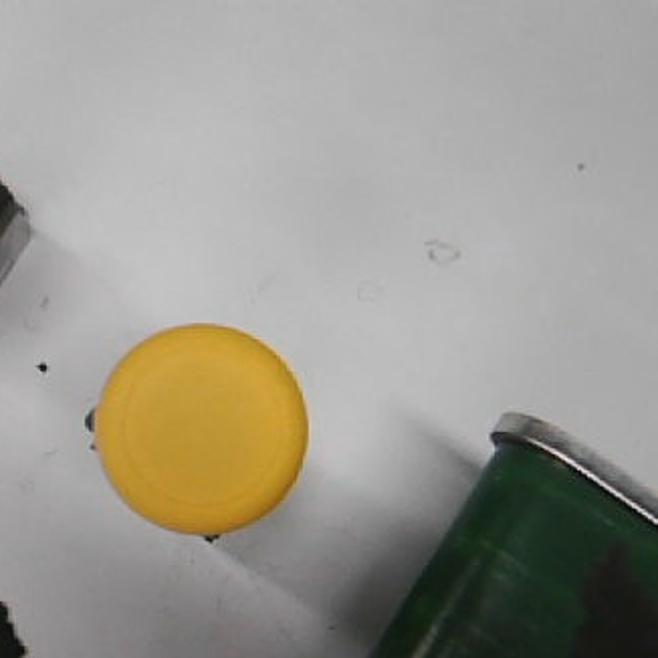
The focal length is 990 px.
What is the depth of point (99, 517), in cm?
24.5
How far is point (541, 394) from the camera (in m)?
0.265
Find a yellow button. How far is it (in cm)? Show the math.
Pixel: (200, 414)
Opposite edges: (108, 382), (295, 475)
Apparent size = √((295 - 108)² + (475 - 382)²) = 209 px
Actual size ≈ 3.8 cm
Depth = focal length · actual size / apparent size = 990 · 3.8 / 209 = 18.0 cm
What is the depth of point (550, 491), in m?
0.193
